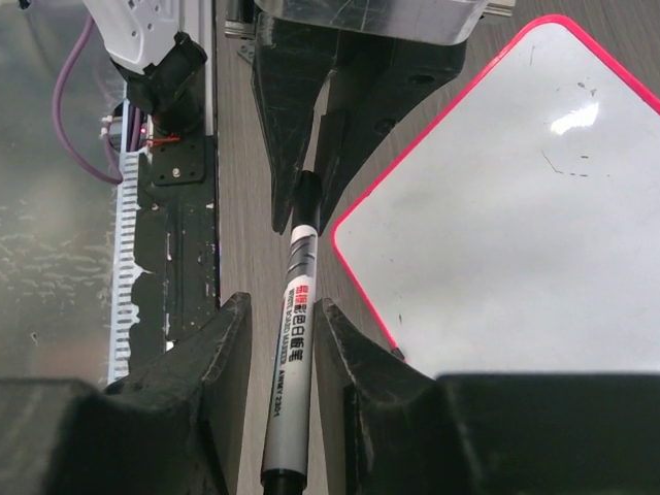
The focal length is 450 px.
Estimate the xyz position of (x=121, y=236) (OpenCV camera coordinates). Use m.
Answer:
(-0.265, -0.014, 0.542)

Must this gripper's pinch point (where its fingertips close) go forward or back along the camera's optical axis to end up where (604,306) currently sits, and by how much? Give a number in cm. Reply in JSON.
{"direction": "forward", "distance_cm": 20.0}

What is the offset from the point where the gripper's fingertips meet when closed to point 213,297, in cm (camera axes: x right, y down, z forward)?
(-12.2, 4.0, 37.3)

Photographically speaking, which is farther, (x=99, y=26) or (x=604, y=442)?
(x=99, y=26)

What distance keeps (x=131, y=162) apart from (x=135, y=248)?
12.3 centimetres

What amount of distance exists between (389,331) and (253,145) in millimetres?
296

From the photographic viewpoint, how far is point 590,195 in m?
0.348

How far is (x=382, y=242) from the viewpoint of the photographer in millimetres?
472

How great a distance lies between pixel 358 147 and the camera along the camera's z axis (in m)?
0.180

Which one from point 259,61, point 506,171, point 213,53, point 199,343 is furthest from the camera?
point 213,53

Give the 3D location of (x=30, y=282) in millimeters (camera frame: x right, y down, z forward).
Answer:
(-375, 43, 523)

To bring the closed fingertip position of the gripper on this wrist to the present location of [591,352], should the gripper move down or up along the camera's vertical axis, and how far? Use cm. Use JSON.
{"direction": "down", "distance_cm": 6.1}

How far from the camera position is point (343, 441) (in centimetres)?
7.3

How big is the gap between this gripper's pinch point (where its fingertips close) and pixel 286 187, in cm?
6.6

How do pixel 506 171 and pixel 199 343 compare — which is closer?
pixel 199 343

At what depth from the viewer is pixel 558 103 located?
35.7 centimetres

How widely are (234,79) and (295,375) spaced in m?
0.581

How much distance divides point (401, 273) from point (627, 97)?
0.754 ft

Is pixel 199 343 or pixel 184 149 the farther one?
pixel 184 149

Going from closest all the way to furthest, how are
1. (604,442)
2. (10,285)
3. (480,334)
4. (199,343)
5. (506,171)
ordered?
(604,442), (199,343), (506,171), (480,334), (10,285)

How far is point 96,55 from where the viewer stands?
2.077 ft

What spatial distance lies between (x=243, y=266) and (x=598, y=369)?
36.3 cm

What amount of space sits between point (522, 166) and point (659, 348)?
16.2 centimetres

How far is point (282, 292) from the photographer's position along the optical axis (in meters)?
0.523

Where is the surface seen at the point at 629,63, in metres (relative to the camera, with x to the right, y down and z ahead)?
(0.389, -0.240, 0.617)

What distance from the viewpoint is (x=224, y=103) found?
1.985ft

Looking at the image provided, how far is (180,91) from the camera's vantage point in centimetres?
50.2
